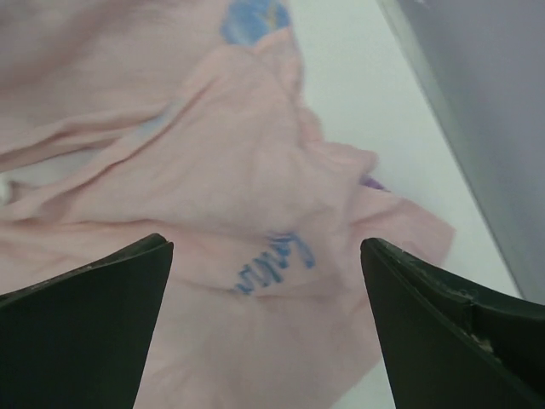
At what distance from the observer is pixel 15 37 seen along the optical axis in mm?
250

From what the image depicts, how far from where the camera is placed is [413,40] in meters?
0.35

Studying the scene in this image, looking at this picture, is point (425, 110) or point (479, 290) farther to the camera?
point (425, 110)

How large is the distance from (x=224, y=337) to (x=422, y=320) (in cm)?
24.2

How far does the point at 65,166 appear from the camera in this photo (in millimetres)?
264

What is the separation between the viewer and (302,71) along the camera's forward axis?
0.32 m

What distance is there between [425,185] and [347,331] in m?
0.17

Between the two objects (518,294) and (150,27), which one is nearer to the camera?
(150,27)

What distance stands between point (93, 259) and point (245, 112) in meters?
0.18

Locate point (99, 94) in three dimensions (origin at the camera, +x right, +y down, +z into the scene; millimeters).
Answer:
(-140, -89, 269)

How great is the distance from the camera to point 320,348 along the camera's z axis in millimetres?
331

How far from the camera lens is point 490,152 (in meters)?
0.36

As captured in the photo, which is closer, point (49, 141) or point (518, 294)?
point (49, 141)

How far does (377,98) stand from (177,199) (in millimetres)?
219

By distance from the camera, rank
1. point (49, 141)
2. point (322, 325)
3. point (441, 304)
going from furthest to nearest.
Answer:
point (322, 325)
point (49, 141)
point (441, 304)

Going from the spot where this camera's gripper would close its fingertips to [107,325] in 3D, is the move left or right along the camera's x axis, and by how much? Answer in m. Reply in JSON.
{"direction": "left", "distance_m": 0.043}

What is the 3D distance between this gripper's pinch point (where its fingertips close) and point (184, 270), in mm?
161

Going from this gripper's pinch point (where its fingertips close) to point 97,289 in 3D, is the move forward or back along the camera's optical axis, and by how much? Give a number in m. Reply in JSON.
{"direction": "back", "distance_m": 0.062}

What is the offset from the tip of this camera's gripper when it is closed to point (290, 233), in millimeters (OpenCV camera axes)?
(20, 9, 165)

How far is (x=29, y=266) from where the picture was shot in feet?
0.87

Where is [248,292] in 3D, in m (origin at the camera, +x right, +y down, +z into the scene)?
(-0.022, 0.081, 0.305)

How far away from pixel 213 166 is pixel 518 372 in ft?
0.86

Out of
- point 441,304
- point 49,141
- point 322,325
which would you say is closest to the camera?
point 441,304

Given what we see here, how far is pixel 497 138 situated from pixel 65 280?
400 millimetres

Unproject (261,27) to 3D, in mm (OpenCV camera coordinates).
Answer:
(-10, -162, 307)

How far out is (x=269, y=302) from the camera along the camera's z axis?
0.32m

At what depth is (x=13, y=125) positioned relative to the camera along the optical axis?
260 millimetres
